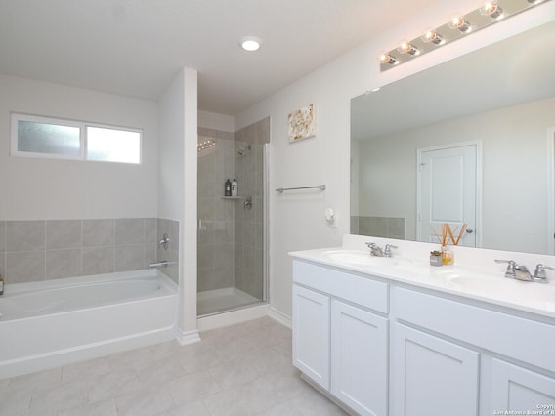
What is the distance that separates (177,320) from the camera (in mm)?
2710

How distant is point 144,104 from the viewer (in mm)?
3364

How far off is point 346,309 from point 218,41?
2090 mm

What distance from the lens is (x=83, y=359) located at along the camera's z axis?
2.25 m

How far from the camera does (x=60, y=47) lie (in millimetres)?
2203

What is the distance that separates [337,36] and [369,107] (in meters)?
0.57

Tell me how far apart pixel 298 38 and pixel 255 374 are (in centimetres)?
250

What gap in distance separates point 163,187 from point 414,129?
254 centimetres

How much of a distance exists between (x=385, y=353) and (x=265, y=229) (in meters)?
2.04

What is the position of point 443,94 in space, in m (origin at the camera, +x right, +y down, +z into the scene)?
(1.01, -0.70, 1.82)

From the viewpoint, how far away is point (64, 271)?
2927mm

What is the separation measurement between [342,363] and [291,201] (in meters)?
1.65

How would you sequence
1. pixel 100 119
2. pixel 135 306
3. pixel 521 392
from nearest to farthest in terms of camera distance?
pixel 521 392
pixel 135 306
pixel 100 119

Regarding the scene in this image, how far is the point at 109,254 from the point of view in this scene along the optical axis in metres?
3.16

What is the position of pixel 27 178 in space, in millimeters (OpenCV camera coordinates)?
(-2486, -297, 2769)

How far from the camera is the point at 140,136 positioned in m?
3.38

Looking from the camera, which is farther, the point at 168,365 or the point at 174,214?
the point at 174,214

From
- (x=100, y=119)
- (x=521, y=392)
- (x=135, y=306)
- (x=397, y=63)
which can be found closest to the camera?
(x=521, y=392)

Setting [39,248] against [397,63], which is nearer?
[397,63]

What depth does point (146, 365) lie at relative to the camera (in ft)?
7.24

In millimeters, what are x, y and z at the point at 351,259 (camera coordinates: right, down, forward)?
(524, 366, 2086)

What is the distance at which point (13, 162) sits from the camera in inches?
106

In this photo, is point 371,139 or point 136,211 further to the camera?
point 136,211
